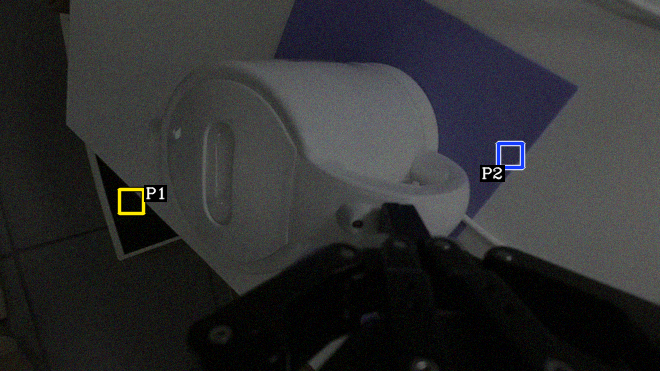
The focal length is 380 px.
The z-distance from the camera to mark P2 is 29.9 centimetres.
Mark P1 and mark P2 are 120.8 centimetres apart.
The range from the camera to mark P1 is 121.5 centimetres.
